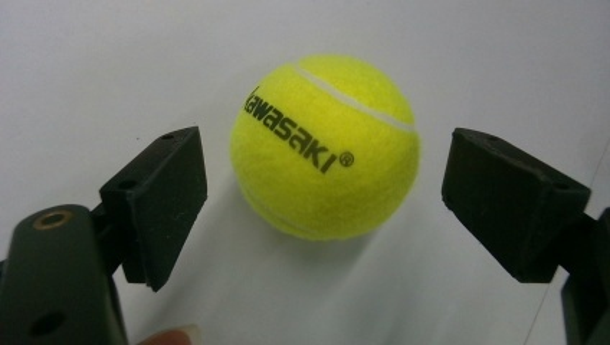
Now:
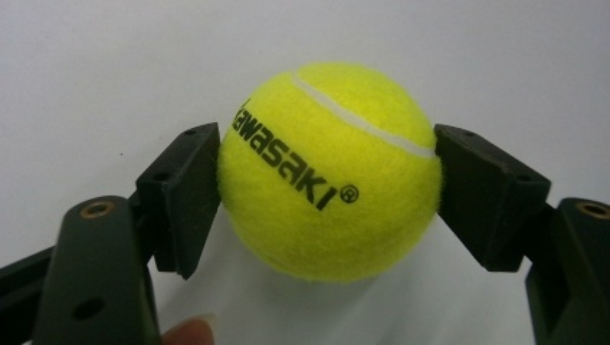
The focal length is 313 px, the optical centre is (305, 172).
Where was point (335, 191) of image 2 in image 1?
[335, 157]
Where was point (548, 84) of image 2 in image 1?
[514, 81]
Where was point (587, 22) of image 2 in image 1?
[546, 28]
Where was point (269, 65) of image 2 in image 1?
[268, 61]
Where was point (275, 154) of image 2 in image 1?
[285, 130]
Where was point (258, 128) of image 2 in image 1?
[269, 109]
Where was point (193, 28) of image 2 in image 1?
[198, 27]
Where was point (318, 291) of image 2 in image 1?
[317, 257]
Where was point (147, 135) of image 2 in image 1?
[160, 122]
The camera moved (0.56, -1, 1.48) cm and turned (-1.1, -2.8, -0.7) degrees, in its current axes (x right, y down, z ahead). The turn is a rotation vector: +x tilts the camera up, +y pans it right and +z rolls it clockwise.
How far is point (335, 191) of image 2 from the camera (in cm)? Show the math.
Same point in image 1: (335, 157)
Lens distortion: small
With the camera's turn undone = (335, 157) rotated by (1.1, 2.8, 0.7) degrees = (351, 151)
Shift in y = 151 - 191 = -40 px
Pixels from centre = 151 - 172 = -21 px
Depth = (focal length * move down - pixels from centre * move ahead) / shift = (313 * (-1) - (-21) * 1.48) / (-40) = (-313 - (-31.08)) / (-40) = -281.92 / (-40) = 7.0 cm
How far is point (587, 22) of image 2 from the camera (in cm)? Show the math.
Same point in image 1: (546, 28)
Lens distortion: small
With the camera's turn undone = (546, 28) rotated by (1.1, 2.8, 0.7) degrees = (576, 18)
Shift in x = 576 - 587 = -11 px
Pixels from centre = 576 - 305 = 271 px
Depth = (focal length * move right - pixels from centre * move ahead) / shift = (313 * 0.56 - 271 * 1.48) / (-11) = (175.28 - 401.08) / (-11) = -225.8 / (-11) = 20.5 cm
